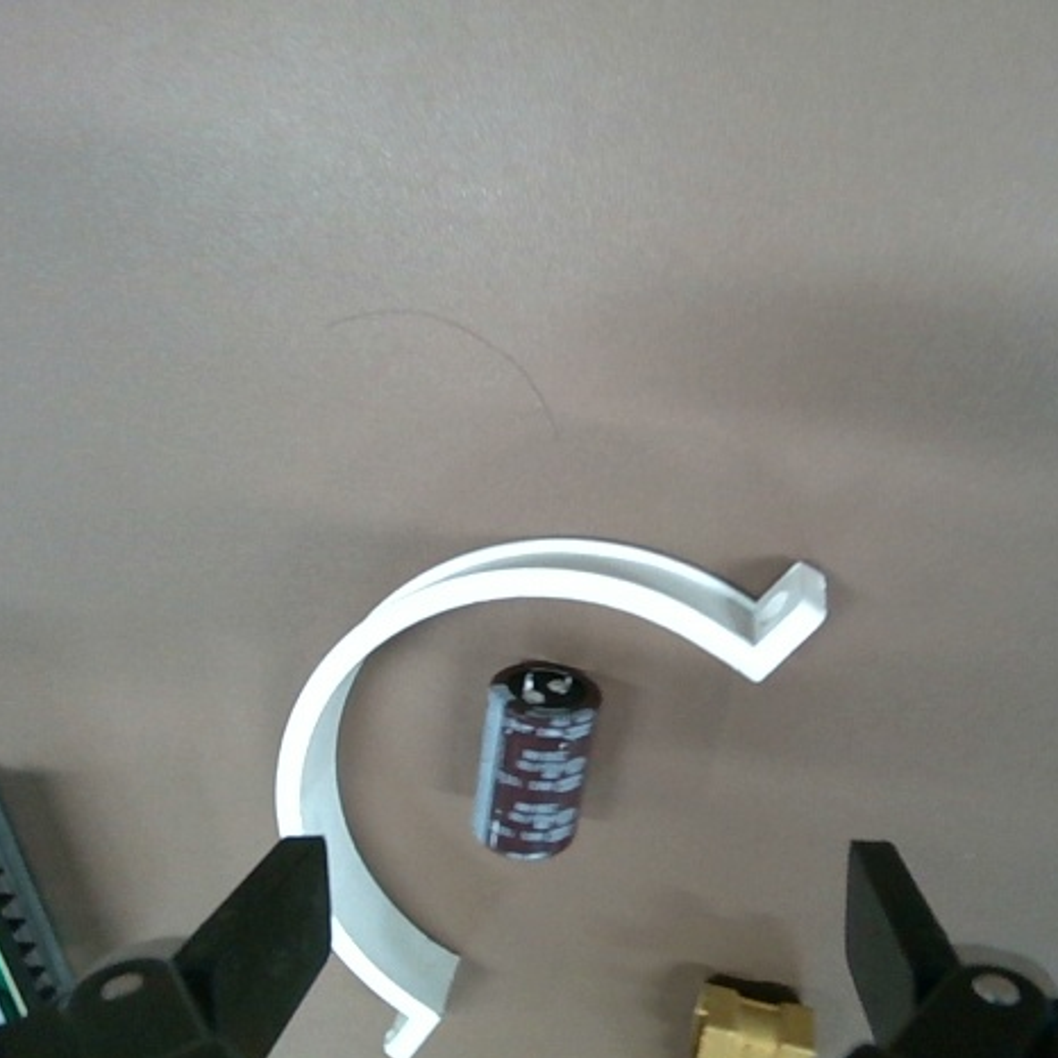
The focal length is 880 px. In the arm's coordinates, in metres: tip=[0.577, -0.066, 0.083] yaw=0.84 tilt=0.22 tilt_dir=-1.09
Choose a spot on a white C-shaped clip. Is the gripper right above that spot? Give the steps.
White C-shaped clip: pixel (568, 571)
Spot straight below the gripper: (630, 683)
Offset right in the picture: about -0.012 m
Offset up in the picture: about 0.042 m
Picture right, in the arm's axes = (cos(yaw), sin(yaw)) = (cos(0.84), sin(0.84)) = (0.667, 0.745)
Picture up, in the arm's axes = (-sin(yaw), cos(yaw)) = (-0.745, 0.667)
Move = offset right * picture right + offset up * picture up = -0.012 * (0.667, 0.745) + 0.042 * (-0.745, 0.667) = (-0.039, 0.019) m
Goal = tip + move = (0.577, -0.066) + (-0.039, 0.019) = (0.538, -0.047) m
Distance to move = sqrt((-0.039)^2 + 0.019^2) = 0.043 m
Lined up (within 0.02 m)? 0.043 >= 0.02, so no
